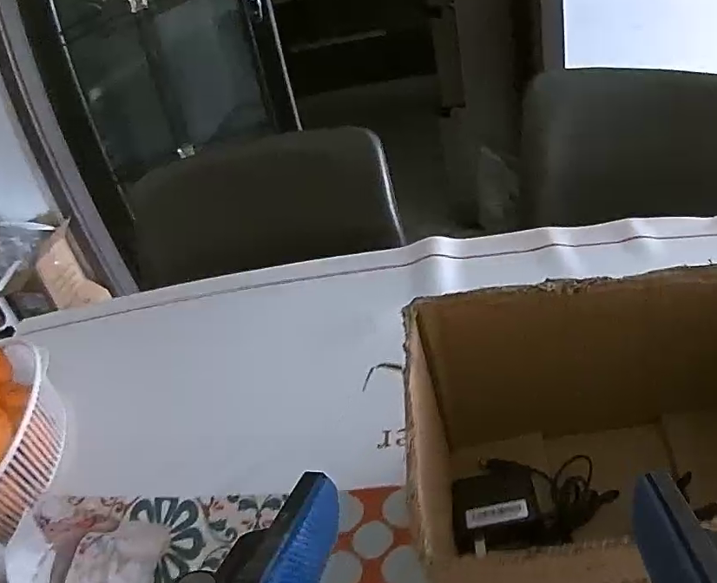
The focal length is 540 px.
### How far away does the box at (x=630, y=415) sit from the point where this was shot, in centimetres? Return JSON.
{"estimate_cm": 33.4}

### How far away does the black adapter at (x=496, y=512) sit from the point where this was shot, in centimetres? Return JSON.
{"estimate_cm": 29.1}

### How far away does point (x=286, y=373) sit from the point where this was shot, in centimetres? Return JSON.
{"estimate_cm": 49.1}

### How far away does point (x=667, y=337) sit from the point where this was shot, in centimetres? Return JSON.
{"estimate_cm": 28.2}

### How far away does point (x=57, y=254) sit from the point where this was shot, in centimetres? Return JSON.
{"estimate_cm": 157.7}

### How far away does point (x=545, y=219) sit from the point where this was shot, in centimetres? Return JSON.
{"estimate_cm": 71.9}

